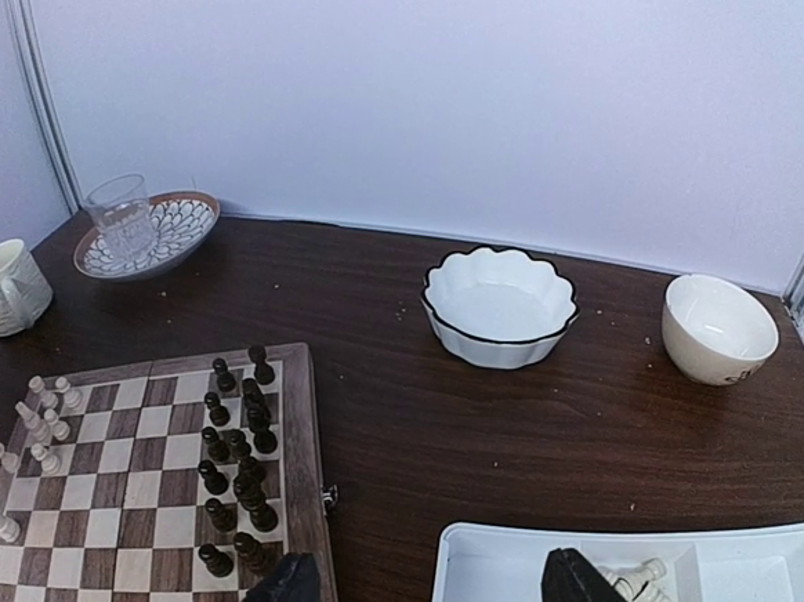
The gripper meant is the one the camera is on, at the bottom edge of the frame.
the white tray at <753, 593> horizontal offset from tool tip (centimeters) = 22.8 right
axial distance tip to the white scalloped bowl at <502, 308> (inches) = 14.0
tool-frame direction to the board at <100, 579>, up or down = down
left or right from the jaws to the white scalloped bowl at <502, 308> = right
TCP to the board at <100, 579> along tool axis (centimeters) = 7.4
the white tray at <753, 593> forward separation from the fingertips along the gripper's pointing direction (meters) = 0.078
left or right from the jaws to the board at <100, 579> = left
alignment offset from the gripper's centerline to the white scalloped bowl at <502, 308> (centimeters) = 7.2 right, 7.7 down
